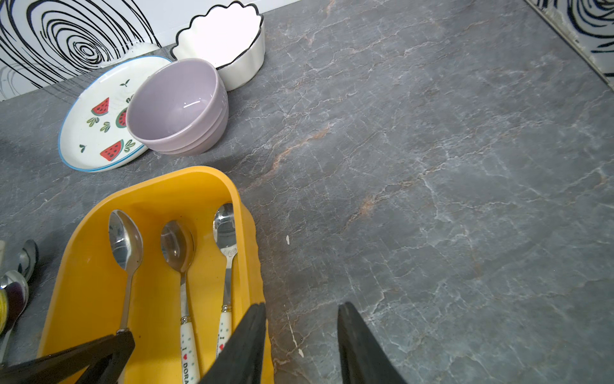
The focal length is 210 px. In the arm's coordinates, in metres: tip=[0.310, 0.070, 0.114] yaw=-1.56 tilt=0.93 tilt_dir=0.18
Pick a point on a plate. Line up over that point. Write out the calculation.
Plate: pixel (97, 144)
Spot straight below the gripper: (328, 309)
Gap right in the picture ~ -0.339 m
Gap up in the picture ~ 0.203 m
Picture right, in the arm's axes = (cos(yaw), sin(yaw)) = (cos(-1.56), sin(-1.56)) = (0.011, -1.000)
Picture up, in the arm's axes = (-sin(yaw), cos(yaw)) = (1.000, 0.011)
Move = gap right * picture right + gap up * picture up = -0.339 * (0.011, -1.000) + 0.203 * (1.000, 0.011) = (0.199, 0.341) m
New position = tip + move = (0.310, 0.070) + (0.199, 0.341) = (0.509, 0.411) m
Distance to move = sqrt(0.199**2 + 0.341**2) = 0.395 m
Lined up already (within 0.02 m)? 0.395 >= 0.02, so no
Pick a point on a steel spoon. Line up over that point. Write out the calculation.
Steel spoon: pixel (224, 231)
Spot straight below the gripper: (328, 309)
Gap right in the picture ~ -0.097 m
Gap up in the picture ~ 0.063 m
Picture right, in the arm's axes = (cos(yaw), sin(yaw)) = (cos(-1.56), sin(-1.56)) = (0.011, -1.000)
Picture up, in the arm's axes = (-sin(yaw), cos(yaw)) = (1.000, 0.011)
Move = gap right * picture right + gap up * picture up = -0.097 * (0.011, -1.000) + 0.063 * (1.000, 0.011) = (0.062, 0.098) m
New position = tip + move = (0.310, 0.070) + (0.062, 0.098) = (0.372, 0.168) m
Distance to move = sqrt(0.062**2 + 0.098**2) = 0.116 m
Lined up already (within 0.02 m)? 0.116 >= 0.02, so no
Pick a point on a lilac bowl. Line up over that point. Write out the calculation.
Lilac bowl: pixel (177, 104)
Spot straight below the gripper: (328, 309)
Gap right in the picture ~ -0.182 m
Gap up in the picture ~ 0.220 m
Picture right, in the arm's axes = (cos(yaw), sin(yaw)) = (cos(-1.56), sin(-1.56)) = (0.011, -1.000)
Picture up, in the arm's axes = (-sin(yaw), cos(yaw)) = (1.000, 0.011)
Move = gap right * picture right + gap up * picture up = -0.182 * (0.011, -1.000) + 0.220 * (1.000, 0.011) = (0.218, 0.184) m
New position = tip + move = (0.310, 0.070) + (0.218, 0.184) = (0.528, 0.254) m
Distance to move = sqrt(0.218**2 + 0.184**2) = 0.285 m
Lined up already (within 0.02 m)? 0.285 >= 0.02, so no
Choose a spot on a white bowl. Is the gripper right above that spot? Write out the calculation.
White bowl: pixel (240, 27)
Spot straight below the gripper: (328, 309)
Gap right in the picture ~ -0.118 m
Gap up in the picture ~ 0.370 m
Picture right, in the arm's axes = (cos(yaw), sin(yaw)) = (cos(-1.56), sin(-1.56)) = (0.011, -1.000)
Picture up, in the arm's axes = (-sin(yaw), cos(yaw)) = (1.000, 0.011)
Move = gap right * picture right + gap up * picture up = -0.118 * (0.011, -1.000) + 0.370 * (1.000, 0.011) = (0.369, 0.122) m
New position = tip + move = (0.310, 0.070) + (0.369, 0.122) = (0.679, 0.192) m
Distance to move = sqrt(0.369**2 + 0.122**2) = 0.389 m
Lined up (within 0.02 m)? 0.389 >= 0.02, so no
